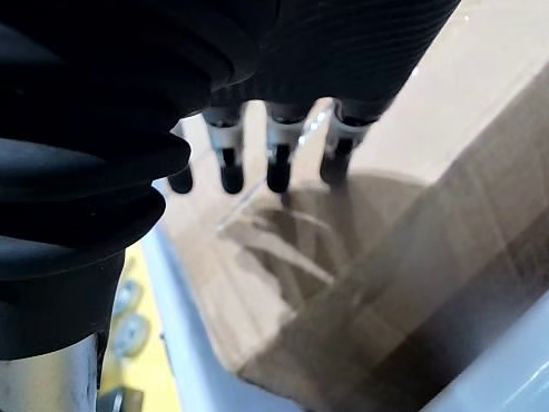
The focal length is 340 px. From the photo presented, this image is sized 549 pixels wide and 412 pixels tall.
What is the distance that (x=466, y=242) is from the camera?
0.184 metres

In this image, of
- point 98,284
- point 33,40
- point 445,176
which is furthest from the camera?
point 445,176

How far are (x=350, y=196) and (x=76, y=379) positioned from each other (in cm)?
13.2

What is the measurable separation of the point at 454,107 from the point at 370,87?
85 millimetres

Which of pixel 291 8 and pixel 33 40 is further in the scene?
pixel 291 8

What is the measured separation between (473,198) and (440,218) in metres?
0.021

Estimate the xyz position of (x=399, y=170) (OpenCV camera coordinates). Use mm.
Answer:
(57, -16, 161)

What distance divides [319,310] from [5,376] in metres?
0.124

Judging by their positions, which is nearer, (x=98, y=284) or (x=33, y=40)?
(x=33, y=40)

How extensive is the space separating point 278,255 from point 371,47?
0.105 meters

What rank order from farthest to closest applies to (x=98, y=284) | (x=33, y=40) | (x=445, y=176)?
1. (x=445, y=176)
2. (x=98, y=284)
3. (x=33, y=40)

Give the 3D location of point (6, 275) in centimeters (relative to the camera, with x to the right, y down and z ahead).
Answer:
(-4.2, 1.1, 4.8)

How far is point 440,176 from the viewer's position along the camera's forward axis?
0.514 feet

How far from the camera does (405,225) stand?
16.0 centimetres

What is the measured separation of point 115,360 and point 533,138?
78.4 cm

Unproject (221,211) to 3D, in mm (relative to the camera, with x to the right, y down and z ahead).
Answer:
(-32, 3, 195)

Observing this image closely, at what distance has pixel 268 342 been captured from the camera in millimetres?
152

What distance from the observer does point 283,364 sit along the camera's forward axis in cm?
16.1

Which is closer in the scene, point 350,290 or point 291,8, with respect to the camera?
point 291,8

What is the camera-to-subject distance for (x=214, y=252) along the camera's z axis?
0.603ft

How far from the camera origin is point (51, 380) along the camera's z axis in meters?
0.064

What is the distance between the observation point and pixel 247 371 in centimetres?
15.4

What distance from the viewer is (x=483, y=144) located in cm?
16.3
